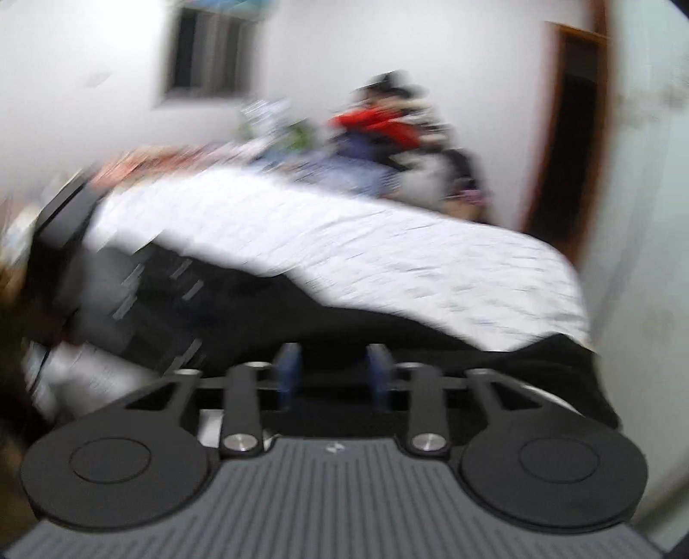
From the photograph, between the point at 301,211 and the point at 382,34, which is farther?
the point at 382,34

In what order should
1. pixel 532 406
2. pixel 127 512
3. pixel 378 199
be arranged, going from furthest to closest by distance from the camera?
1. pixel 378 199
2. pixel 532 406
3. pixel 127 512

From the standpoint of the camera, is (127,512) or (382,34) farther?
(382,34)

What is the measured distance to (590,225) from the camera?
132.8 centimetres

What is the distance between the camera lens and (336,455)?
51mm

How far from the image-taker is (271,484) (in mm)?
43

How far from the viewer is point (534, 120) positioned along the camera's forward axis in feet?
6.901

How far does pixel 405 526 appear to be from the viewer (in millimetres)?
34

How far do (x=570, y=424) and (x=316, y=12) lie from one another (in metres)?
3.797

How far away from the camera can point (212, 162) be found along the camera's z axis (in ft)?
5.238

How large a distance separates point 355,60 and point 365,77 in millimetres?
209

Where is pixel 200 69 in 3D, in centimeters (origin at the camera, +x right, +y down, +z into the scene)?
(-123.7, -186.0, 223.7)

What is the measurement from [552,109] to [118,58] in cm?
350.9

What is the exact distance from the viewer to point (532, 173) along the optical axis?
7.528 ft

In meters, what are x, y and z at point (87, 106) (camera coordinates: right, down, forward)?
(-1.857, -1.256, 1.565)

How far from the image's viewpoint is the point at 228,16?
213.9 centimetres

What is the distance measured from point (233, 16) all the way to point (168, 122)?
1257 millimetres

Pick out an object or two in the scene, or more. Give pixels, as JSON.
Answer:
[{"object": "black pants", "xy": [258, 313]}]
